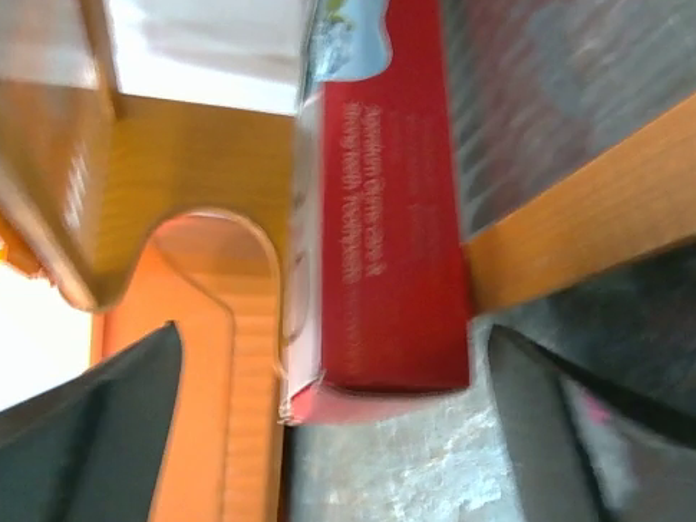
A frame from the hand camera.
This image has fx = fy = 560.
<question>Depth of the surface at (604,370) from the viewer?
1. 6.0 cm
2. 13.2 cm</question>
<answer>2. 13.2 cm</answer>
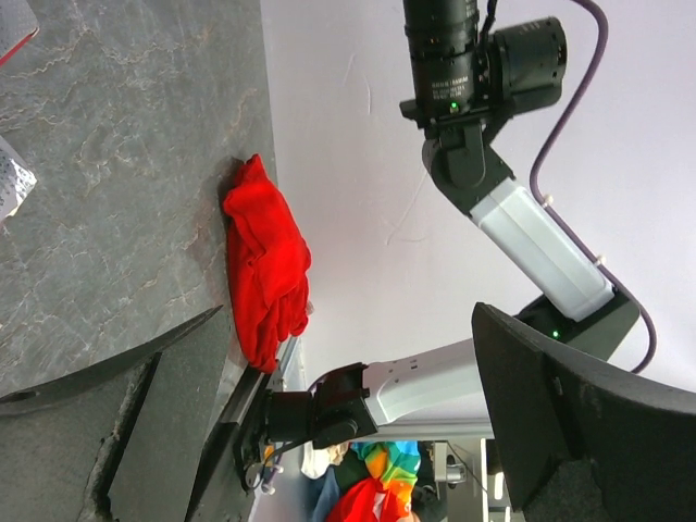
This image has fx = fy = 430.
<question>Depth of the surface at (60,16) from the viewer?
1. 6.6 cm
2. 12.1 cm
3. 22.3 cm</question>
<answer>3. 22.3 cm</answer>
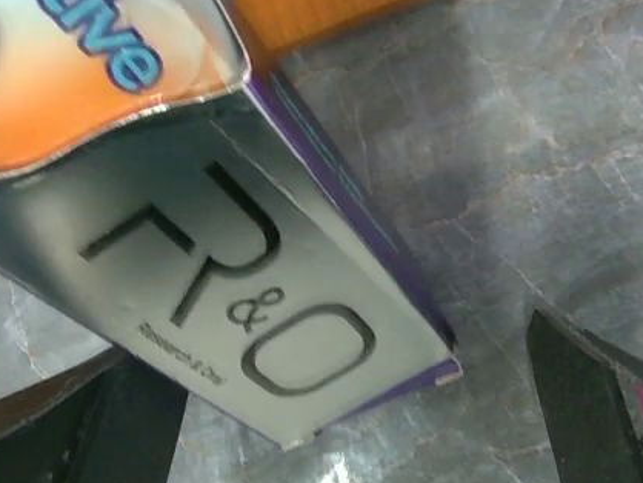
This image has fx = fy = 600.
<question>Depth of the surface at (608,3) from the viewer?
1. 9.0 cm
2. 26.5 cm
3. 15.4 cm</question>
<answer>3. 15.4 cm</answer>
